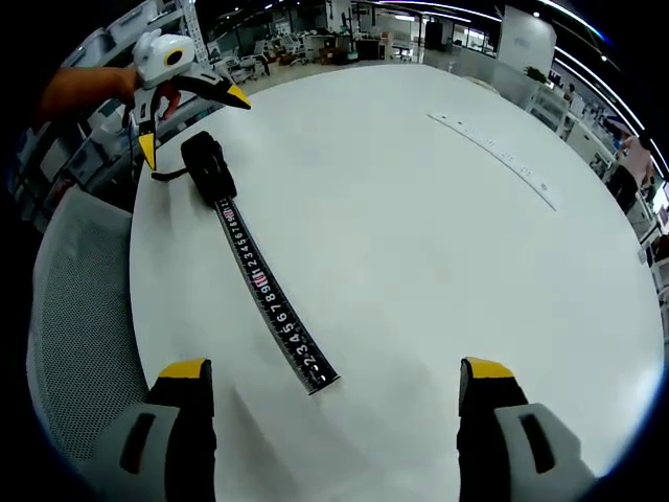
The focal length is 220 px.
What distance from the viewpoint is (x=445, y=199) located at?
8.99 inches

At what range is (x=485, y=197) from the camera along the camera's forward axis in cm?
22.9

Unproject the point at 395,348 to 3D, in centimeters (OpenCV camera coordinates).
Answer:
(4.5, 7.0, 15.7)

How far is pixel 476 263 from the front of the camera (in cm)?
18.7

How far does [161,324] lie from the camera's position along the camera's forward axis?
0.17 m

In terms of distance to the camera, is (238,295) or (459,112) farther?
(459,112)

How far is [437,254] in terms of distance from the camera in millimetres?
194

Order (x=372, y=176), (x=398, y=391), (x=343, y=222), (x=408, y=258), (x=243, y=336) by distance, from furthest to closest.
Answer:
1. (x=372, y=176)
2. (x=343, y=222)
3. (x=408, y=258)
4. (x=243, y=336)
5. (x=398, y=391)

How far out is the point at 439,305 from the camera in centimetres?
17.1

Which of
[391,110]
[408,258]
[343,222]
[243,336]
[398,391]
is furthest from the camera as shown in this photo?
[391,110]

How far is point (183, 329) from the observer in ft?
0.56

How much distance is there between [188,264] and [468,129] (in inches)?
19.96

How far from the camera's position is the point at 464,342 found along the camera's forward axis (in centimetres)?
15.3

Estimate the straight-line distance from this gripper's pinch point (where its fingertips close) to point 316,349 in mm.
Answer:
29

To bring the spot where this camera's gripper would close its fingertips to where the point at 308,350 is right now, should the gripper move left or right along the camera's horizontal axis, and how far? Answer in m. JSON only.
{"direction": "left", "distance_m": 0.025}

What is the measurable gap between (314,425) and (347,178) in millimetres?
252

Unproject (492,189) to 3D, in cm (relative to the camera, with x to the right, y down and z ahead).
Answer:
(21.1, -9.4, 23.6)

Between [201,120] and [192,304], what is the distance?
0.54 m

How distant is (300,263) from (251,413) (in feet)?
0.46

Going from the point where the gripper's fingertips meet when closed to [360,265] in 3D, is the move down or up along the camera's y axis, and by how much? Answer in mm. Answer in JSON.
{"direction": "up", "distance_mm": 56}

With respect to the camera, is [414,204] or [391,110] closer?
[414,204]

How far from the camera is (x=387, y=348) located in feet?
0.52

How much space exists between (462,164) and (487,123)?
0.25m

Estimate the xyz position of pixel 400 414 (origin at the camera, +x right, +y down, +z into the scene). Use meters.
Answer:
(0.047, 0.117, 0.131)

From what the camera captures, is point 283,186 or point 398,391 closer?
point 398,391

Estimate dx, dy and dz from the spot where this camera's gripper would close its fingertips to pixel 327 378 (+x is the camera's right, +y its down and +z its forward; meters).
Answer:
(-0.011, 0.020, 0.011)

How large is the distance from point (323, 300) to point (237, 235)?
0.360 ft
